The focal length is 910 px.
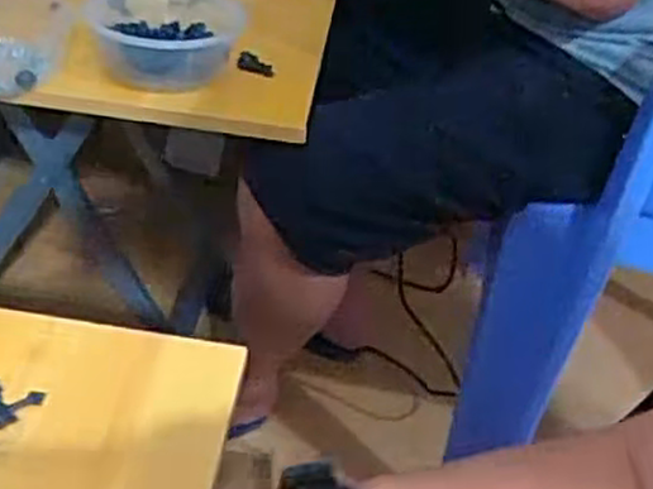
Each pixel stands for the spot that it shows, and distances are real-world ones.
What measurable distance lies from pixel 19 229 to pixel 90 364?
2.694ft

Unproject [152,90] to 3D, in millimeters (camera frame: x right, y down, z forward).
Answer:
(-146, -129, 750)

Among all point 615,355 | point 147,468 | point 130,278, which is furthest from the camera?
point 615,355

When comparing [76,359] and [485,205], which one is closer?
[76,359]

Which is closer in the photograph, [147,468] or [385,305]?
[147,468]

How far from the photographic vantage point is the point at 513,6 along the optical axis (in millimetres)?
720

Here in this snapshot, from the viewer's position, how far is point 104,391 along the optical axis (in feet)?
1.606

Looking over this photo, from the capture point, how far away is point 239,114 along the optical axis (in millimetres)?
745

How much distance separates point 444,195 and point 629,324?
50.2 centimetres

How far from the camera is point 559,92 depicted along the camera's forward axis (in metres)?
0.769

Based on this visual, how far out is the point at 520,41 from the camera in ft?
2.436

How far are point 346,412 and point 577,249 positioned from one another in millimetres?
405

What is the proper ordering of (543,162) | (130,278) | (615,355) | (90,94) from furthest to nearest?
(615,355) → (130,278) → (543,162) → (90,94)

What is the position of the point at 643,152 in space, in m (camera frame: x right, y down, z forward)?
(0.252, -0.074, 0.734)

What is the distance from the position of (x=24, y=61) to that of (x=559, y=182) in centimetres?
47.5

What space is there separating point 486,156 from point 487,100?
0.057 m

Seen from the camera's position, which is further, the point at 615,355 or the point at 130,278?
the point at 615,355

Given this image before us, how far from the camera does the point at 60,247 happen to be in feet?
4.225

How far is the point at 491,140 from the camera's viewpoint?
80.5 cm

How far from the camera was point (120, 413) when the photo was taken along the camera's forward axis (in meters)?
0.479

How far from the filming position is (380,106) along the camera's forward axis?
2.645ft

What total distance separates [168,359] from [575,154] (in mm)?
443

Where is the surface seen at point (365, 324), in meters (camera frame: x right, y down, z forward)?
(0.050, 0.102, 1.208)
